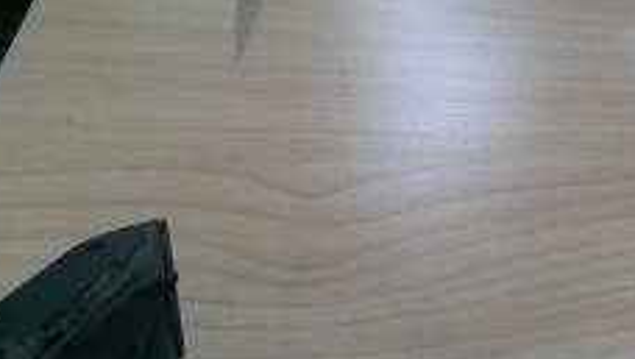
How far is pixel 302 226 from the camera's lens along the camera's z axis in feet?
0.508

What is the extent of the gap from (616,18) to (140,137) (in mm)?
207

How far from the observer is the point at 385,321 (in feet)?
0.440

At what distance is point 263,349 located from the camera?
128 mm

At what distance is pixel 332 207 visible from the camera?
0.527 ft

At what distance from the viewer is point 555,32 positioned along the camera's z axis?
0.796ft

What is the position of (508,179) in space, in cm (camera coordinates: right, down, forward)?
(5.6, 0.0, 17.2)

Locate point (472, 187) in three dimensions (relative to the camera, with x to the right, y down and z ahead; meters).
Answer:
(0.044, 0.002, 0.169)

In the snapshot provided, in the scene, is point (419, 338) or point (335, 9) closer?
point (419, 338)

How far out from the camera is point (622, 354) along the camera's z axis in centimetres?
12.8

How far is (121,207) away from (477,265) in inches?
3.54

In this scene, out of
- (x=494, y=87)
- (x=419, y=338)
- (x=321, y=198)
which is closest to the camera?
(x=419, y=338)

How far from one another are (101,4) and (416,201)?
140 mm

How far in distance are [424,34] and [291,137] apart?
83 mm

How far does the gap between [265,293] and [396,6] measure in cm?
15.2

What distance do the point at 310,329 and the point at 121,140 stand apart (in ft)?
0.265

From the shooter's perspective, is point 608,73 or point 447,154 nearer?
point 447,154

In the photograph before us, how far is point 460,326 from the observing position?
13.3cm

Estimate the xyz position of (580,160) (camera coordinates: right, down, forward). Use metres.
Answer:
(0.083, -0.006, 0.181)

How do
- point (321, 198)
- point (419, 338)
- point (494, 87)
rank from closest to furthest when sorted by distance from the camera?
point (419, 338), point (321, 198), point (494, 87)

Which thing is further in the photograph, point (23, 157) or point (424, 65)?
point (424, 65)

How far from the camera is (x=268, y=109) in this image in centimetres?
19.1

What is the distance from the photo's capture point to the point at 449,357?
0.127m
